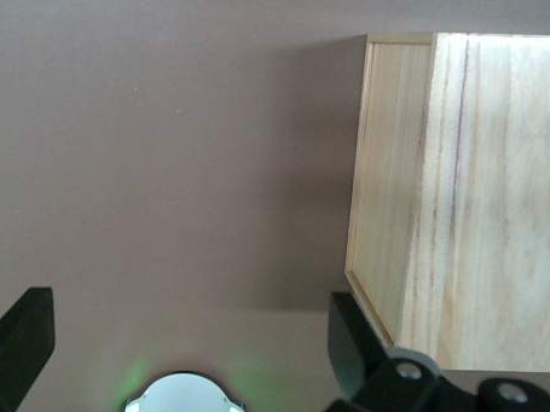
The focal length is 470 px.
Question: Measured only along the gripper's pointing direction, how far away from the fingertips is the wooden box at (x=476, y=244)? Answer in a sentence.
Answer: In the pointing direction, the distance still to close between the jaws and the wooden box at (x=476, y=244) is 287 mm.

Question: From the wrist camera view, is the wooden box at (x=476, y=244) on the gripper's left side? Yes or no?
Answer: No.

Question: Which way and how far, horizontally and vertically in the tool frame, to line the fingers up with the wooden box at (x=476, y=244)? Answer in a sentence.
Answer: The sideways and vertical offset from the gripper's axis to the wooden box at (x=476, y=244) is 260 mm right and 64 mm down.

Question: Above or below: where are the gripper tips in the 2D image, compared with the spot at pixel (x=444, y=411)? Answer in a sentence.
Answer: In the 2D image, the gripper tips are above the spot at pixel (x=444, y=411).

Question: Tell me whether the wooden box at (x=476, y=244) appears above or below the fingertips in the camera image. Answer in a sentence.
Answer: In the camera image, the wooden box at (x=476, y=244) is above the fingertips.

